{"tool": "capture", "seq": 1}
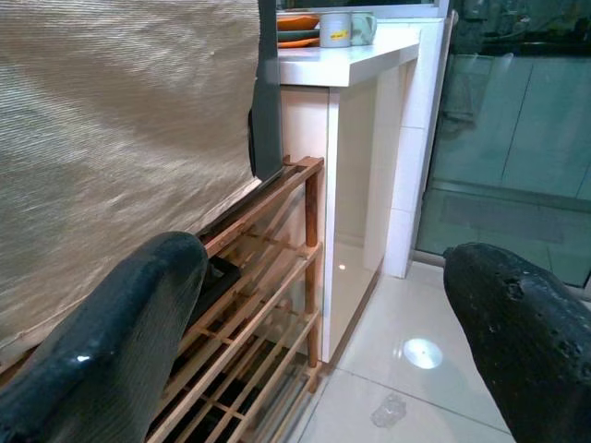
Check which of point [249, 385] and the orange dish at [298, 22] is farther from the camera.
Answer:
orange dish at [298, 22]
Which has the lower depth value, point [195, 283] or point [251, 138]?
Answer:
point [195, 283]
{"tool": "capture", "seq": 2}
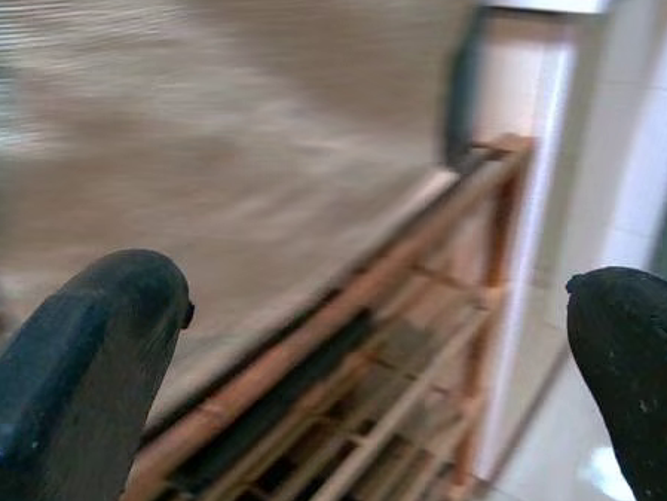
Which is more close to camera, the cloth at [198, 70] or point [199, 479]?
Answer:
cloth at [198, 70]
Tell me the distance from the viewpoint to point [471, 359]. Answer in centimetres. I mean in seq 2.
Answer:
80.3
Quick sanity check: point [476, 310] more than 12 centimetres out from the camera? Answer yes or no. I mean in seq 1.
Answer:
No.
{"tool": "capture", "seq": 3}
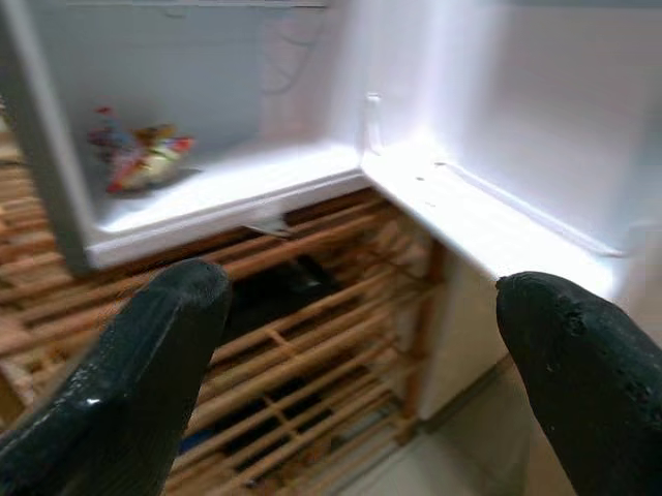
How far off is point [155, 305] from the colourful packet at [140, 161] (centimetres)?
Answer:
44.9
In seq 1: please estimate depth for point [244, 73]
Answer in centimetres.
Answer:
41.8
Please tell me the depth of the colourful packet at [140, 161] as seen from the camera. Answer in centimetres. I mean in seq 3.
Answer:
46.9
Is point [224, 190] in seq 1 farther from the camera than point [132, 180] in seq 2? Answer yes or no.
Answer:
Yes.
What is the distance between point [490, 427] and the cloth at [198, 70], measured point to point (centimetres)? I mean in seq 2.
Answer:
73.4
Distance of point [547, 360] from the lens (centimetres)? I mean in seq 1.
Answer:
6.3
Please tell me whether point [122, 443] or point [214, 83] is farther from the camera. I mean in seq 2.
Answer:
point [214, 83]
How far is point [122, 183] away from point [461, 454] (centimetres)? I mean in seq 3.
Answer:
87.9
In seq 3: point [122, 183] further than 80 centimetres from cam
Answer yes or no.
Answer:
No.
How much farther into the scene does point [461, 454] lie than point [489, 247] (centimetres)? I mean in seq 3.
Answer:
55.5
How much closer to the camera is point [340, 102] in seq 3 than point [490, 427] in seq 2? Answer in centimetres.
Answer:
26.2
